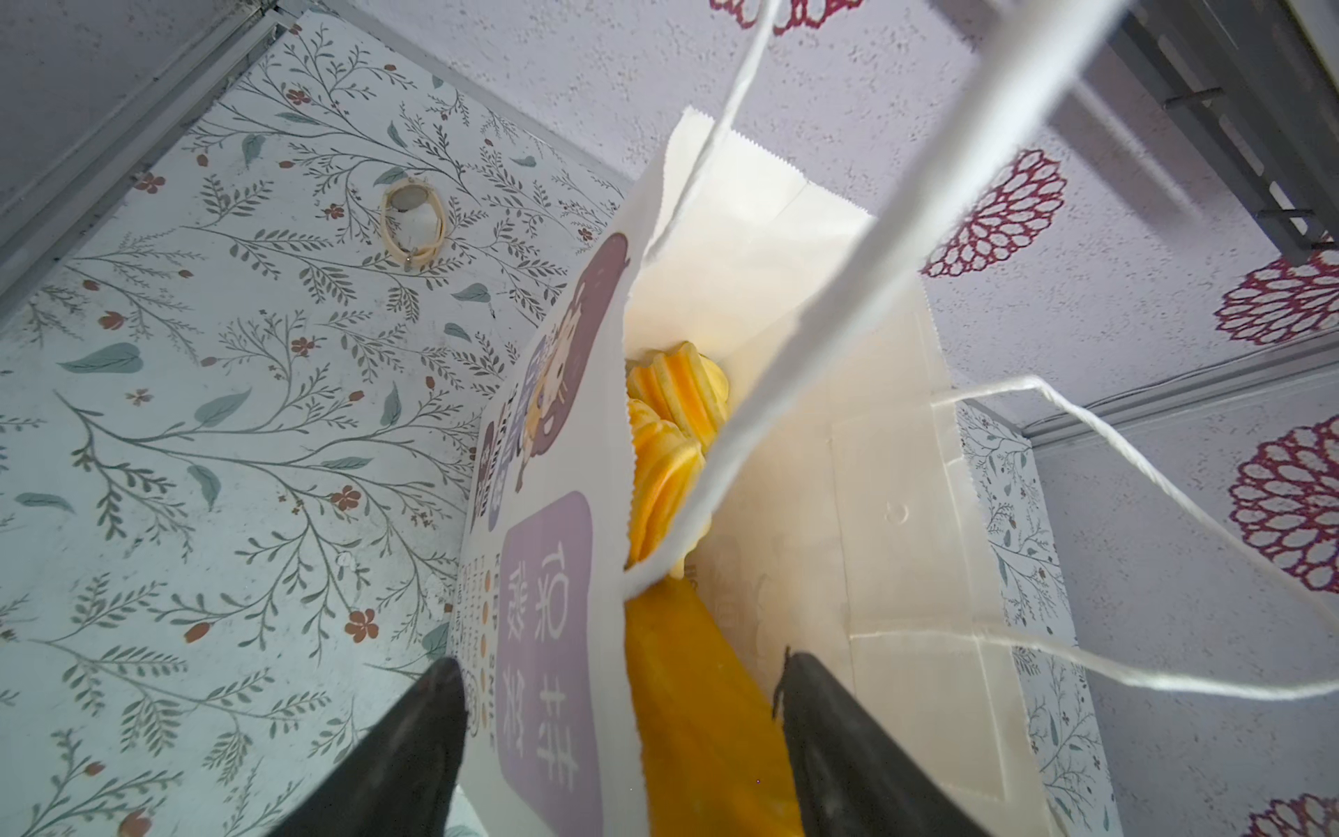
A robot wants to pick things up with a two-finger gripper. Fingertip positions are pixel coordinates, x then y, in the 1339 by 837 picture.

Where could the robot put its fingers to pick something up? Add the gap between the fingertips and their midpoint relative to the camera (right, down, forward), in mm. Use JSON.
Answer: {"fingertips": [[363, 219], [456, 233]], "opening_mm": 70, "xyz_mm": [-182, -147, 394]}

